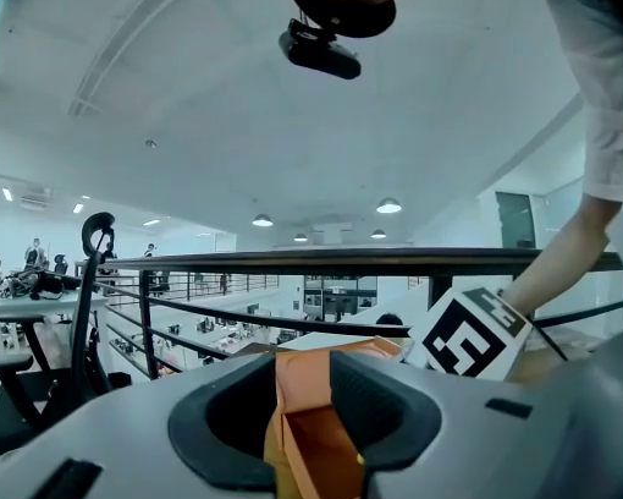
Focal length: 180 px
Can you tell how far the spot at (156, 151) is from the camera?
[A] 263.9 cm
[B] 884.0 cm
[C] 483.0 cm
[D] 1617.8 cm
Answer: A
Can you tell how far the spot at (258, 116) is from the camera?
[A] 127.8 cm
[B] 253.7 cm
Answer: B
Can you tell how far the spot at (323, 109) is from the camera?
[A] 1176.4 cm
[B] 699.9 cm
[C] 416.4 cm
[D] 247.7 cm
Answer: D
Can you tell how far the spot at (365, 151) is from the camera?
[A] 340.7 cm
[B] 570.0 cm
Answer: A
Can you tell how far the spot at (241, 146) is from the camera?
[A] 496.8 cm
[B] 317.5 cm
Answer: B
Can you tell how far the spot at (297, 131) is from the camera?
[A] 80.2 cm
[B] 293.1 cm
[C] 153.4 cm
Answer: B
